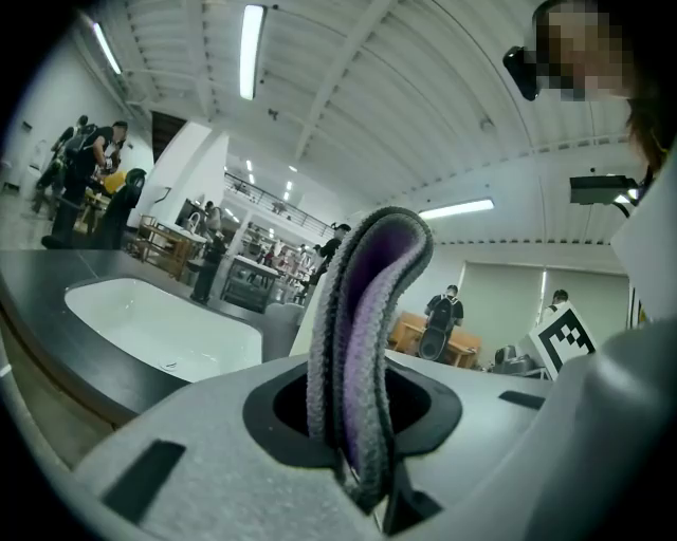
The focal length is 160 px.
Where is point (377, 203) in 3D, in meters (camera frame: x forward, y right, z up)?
(3.367, 0.718, 1.507)

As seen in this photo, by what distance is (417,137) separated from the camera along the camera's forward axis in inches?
59.99

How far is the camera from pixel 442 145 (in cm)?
145.4

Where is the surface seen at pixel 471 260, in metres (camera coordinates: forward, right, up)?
(3.085, 2.871, 0.240)

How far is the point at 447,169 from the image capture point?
5.747ft

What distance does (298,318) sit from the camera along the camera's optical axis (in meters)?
1.863

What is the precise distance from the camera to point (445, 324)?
191.5 centimetres

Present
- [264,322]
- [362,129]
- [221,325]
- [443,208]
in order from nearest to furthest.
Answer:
1. [221,325]
2. [264,322]
3. [362,129]
4. [443,208]

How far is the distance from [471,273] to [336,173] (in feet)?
11.915

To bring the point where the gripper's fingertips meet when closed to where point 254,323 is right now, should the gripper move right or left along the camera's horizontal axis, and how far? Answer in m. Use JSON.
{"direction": "left", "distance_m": 0.305}

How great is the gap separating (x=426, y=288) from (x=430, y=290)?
99mm

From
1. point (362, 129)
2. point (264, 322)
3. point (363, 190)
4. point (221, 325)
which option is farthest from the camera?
point (363, 190)

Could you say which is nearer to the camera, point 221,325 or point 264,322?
point 221,325

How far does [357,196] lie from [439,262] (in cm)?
264.4

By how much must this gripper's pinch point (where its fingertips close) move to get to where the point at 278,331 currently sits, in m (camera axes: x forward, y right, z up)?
(0.390, -0.231, -0.151)

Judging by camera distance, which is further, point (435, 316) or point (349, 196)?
point (349, 196)

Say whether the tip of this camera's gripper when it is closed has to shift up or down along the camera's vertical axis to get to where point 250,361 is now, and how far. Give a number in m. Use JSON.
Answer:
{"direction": "down", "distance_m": 0.136}

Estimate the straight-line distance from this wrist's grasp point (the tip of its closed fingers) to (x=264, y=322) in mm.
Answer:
513

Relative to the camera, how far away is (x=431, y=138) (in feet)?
4.768

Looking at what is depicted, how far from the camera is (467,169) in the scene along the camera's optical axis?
5.198ft

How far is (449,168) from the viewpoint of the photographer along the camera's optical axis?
1727 millimetres

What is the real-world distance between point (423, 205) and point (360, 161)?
1422mm

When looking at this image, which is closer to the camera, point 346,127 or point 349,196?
point 346,127

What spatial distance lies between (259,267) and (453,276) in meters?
4.029

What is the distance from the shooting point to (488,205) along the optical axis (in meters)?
1.532

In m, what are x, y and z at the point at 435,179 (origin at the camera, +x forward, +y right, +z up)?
(2.033, 1.363, 1.391)

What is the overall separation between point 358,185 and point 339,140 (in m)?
1.075
